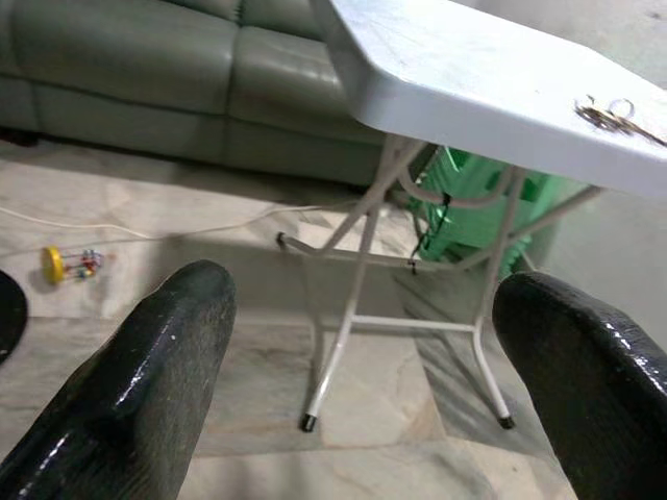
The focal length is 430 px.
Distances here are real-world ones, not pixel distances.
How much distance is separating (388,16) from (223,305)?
53.6 centimetres

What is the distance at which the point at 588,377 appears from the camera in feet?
0.226

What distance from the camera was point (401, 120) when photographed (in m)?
0.325

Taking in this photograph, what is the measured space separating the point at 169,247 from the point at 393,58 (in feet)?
2.919

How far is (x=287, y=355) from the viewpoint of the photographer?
0.948 meters

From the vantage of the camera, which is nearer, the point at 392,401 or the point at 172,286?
the point at 172,286

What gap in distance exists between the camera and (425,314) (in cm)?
118.0

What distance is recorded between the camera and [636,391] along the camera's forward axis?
60 mm

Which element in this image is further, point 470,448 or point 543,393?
point 470,448

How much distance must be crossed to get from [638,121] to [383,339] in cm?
73.8

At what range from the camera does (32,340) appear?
810mm

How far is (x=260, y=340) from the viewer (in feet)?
3.139

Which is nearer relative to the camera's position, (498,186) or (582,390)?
(582,390)

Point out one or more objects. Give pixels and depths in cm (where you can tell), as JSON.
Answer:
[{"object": "yellow toy", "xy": [57, 264], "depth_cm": 87.4}, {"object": "white cable", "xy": [123, 228]}]

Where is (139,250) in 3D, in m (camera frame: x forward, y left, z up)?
(1.043, 0.493, -0.010)

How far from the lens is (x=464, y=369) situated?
107.5cm

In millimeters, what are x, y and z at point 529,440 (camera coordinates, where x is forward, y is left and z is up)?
(973, -447, -451)

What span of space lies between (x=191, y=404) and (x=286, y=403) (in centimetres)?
85.1
